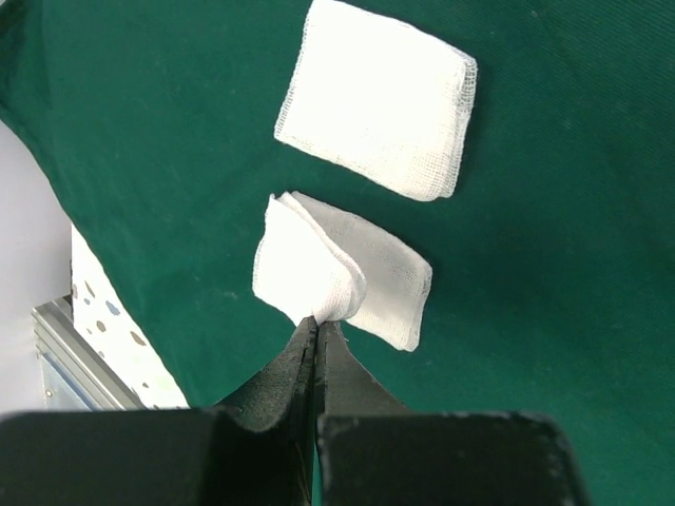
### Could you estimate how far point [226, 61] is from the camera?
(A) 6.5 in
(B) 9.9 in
(A) 6.5 in

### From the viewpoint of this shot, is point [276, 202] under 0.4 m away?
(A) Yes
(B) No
(A) Yes

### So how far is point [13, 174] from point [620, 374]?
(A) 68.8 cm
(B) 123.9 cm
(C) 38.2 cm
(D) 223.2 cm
(C) 38.2 cm

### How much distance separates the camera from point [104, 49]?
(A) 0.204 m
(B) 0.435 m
(A) 0.204 m

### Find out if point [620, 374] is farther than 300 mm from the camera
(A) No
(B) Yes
(A) No

